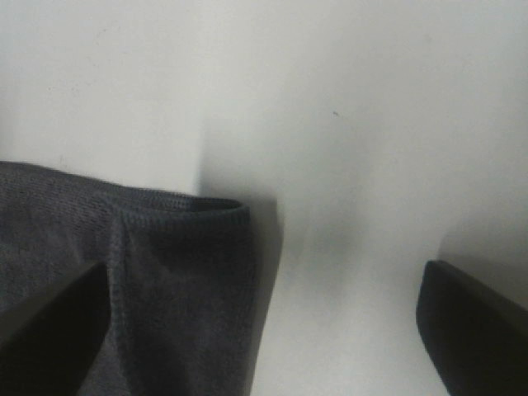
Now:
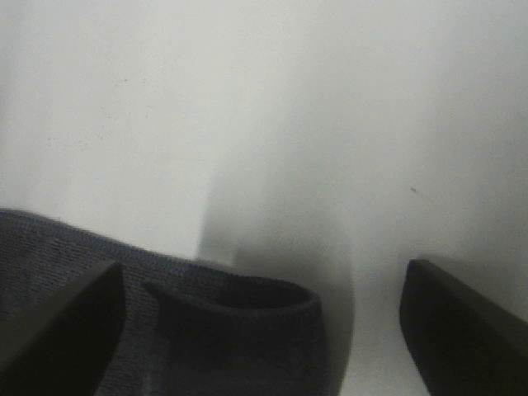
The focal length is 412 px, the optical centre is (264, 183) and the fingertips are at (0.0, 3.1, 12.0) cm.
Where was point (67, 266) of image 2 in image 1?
[56, 198]
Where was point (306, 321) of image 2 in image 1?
[227, 223]
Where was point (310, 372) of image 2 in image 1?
[236, 267]
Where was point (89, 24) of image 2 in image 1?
out of view
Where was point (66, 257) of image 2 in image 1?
[57, 190]
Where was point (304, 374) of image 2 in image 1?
[231, 268]
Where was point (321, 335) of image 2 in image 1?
[243, 236]
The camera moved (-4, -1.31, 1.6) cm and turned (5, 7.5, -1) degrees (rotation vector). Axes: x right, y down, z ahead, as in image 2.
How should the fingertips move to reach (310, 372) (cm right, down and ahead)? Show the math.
Match in image 1: (236, 267)
Lens distortion: small
With the camera's turn undone = (236, 267) rotated by (-5, -7.5, 1) degrees = (178, 306)
Shift in x = 178 - 310 = -132 px
Pixels from centre = 178 - 264 = -86 px
Depth = (focal length * move right - pixels from centre * move ahead) / shift = (412 * (-4) - (-86) * 1.6) / (-132) = (-1648 - (-137.6)) / (-132) = -1510.4 / (-132) = 11.4 cm
Right of the camera = (x - centre x) * depth / focal length = (310 - 264) * 11.4 / 412 = 1.3 cm
Down from the camera = (y - centre y) * depth / focal length = (372 - 183) * 11.4 / 412 = 5.2 cm
From the fingertips = (right, down, depth) - fingertips = (1.3, 5.2, 11.4) - (0.0, 3.1, 12.0) = (1.3, 2.1, -0.6) cm
Between the fingers? maybe
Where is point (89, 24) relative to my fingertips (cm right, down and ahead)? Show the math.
Match in image 1: out of view, so can't triangulate
Depth ~ 17.6 cm
Right of the camera = (x - centre x) * depth / focal length = (89 - 264) * 17.6 / 412 = -7.5 cm
Down from the camera = (y - centre y) * depth / focal length = (24 - 183) * 17.6 / 412 = -6.8 cm
From the fingertips = (right, down, depth) - fingertips = (-7.5, -6.8, 17.6) - (0.0, 3.1, 12.0) = (-7.5, -9.9, 5.6) cm
Between the fingers? no
